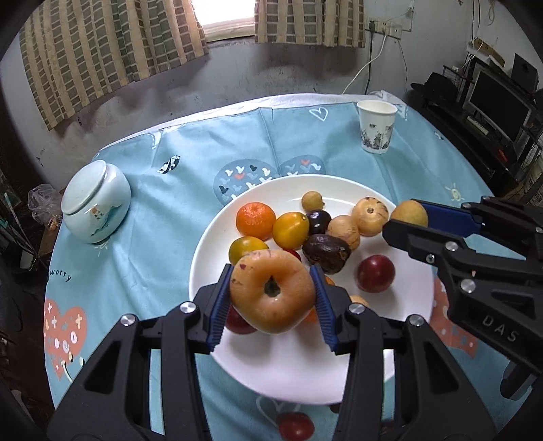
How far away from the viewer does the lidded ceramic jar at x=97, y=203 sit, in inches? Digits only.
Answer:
8.4
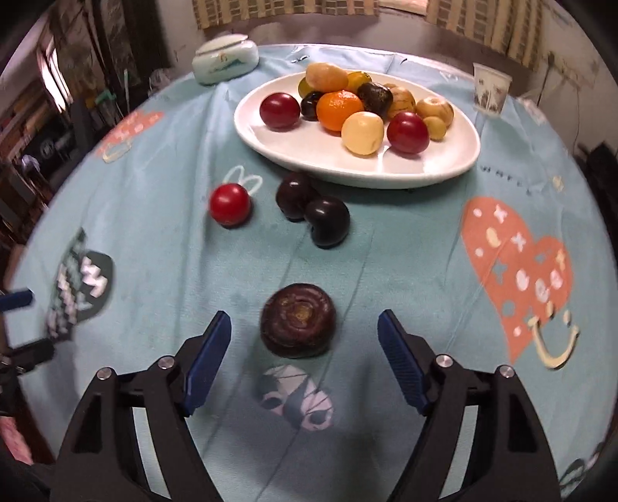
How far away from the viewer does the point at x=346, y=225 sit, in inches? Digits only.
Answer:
5.8
